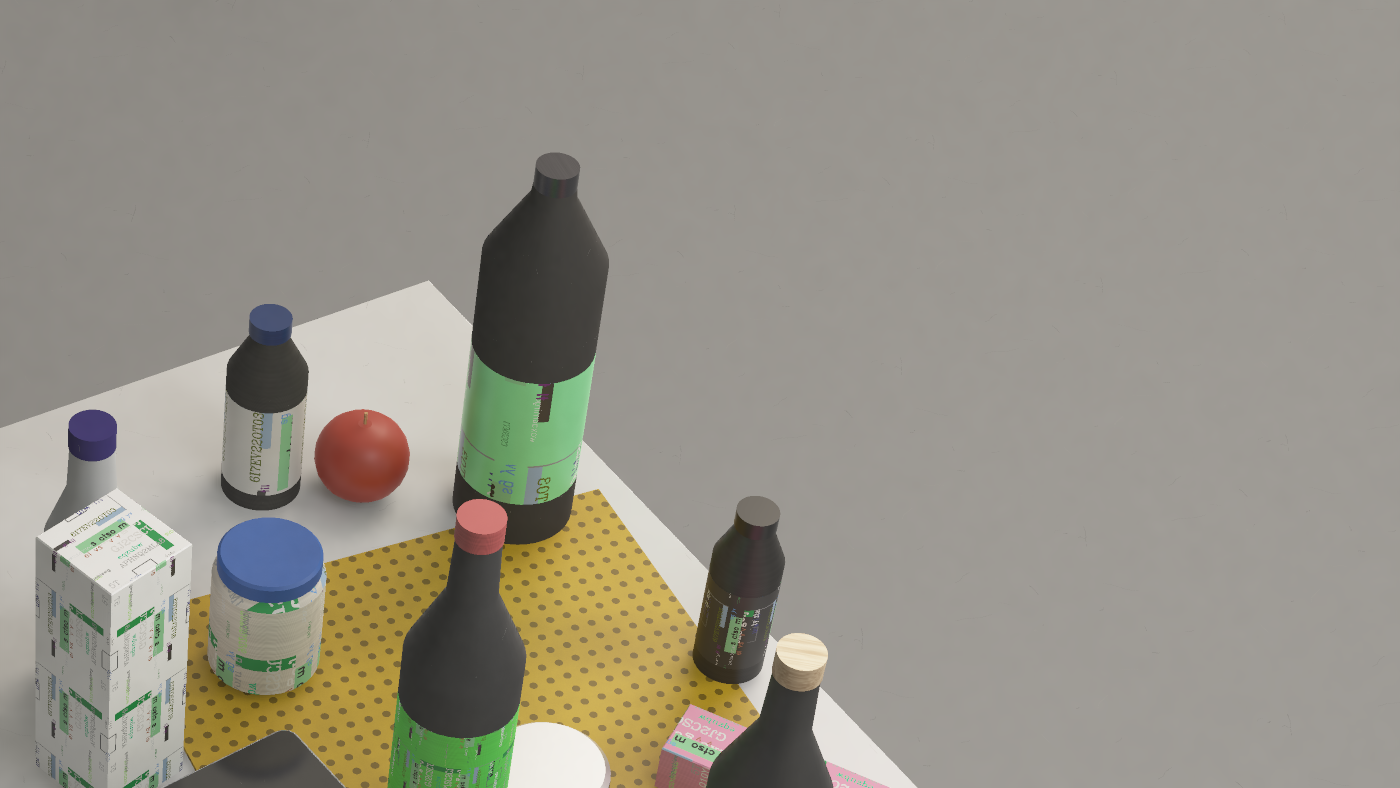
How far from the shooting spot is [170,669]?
6.397 feet

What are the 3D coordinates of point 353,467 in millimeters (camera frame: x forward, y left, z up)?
(2201, 248, -53)

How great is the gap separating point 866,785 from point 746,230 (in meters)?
1.890

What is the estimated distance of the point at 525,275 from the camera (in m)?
2.075

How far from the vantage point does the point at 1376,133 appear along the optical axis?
13.915 ft

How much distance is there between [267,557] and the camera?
2.037m

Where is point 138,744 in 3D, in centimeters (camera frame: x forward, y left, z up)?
(196.6, 35.9, -22.4)

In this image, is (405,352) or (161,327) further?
(161,327)

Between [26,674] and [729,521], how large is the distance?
4.850ft

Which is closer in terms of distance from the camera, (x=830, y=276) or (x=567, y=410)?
(x=567, y=410)

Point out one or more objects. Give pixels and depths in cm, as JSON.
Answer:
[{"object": "box", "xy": [111, 647], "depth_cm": 188.1}]

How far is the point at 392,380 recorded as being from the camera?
92.51 inches

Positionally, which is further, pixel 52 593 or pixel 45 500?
pixel 45 500

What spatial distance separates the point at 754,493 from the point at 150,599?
1669 millimetres

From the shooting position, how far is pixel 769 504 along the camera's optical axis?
2085 mm

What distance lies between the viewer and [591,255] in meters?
2.089

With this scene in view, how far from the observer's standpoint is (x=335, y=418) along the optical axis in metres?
2.226

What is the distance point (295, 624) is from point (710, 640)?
0.957 feet
